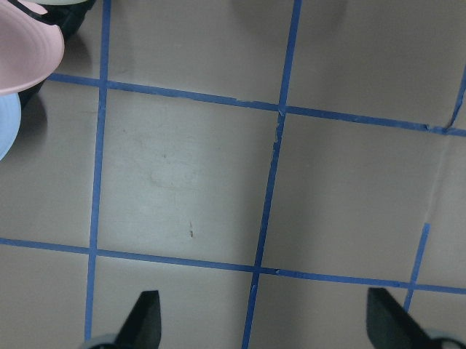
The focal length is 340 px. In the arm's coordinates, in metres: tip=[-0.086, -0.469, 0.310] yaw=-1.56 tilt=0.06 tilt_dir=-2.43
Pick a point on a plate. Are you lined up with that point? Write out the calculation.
Plate: pixel (31, 43)
Where the gripper would land: (236, 180)
Error right in the picture ≈ -0.239 m
Error up in the picture ≈ 0.180 m
Picture right, in the arm's axes = (cos(yaw), sin(yaw)) = (cos(-1.56), sin(-1.56)) = (0.011, -1.000)
Picture up, in the arm's axes = (-sin(yaw), cos(yaw)) = (1.000, 0.011)
Move = error right × picture right + error up × picture up = -0.239 × (0.011, -1.000) + 0.180 × (1.000, 0.011) = (0.177, 0.241) m
Goal = tip + move = (-0.086, -0.469) + (0.177, 0.241) = (0.091, -0.228) m
Distance to move = √(0.177² + 0.241²) = 0.299 m
Lined up (within 0.02 m)? 0.299 ≥ 0.02, so no
